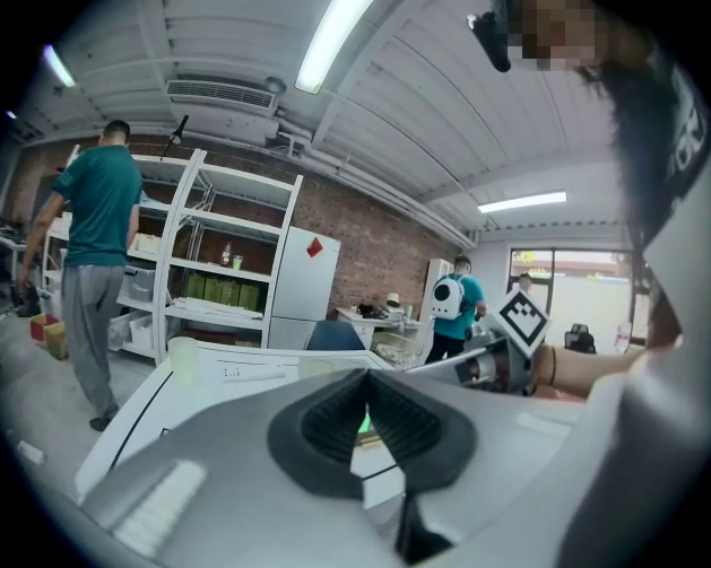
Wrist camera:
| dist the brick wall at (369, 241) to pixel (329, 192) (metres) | 0.921 |
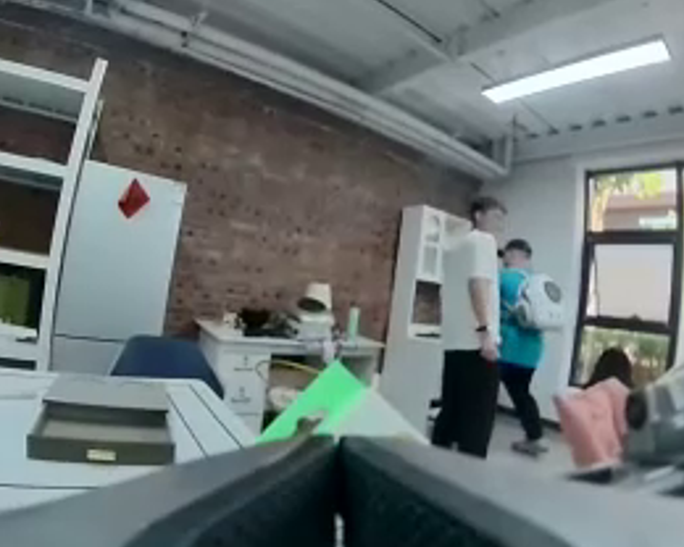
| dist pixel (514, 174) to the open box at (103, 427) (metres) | 4.413 |
